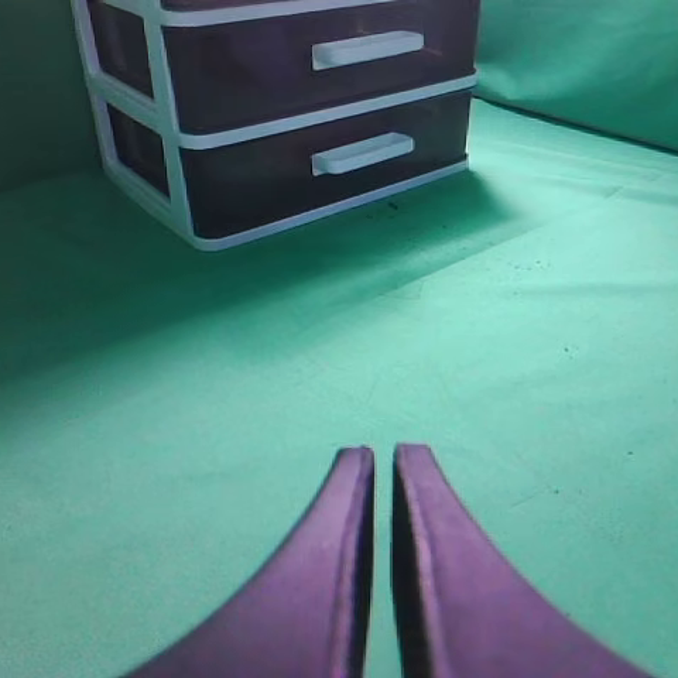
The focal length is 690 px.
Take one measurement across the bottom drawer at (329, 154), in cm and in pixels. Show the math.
Actual span ≈ 7.8 cm
Edge pixels: (323, 125), (339, 201)
Apparent span = √((339 - 323)² + (201 - 125)²) = 78 px
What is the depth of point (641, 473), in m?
0.40
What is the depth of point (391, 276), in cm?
58.7
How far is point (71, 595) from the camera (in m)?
0.33
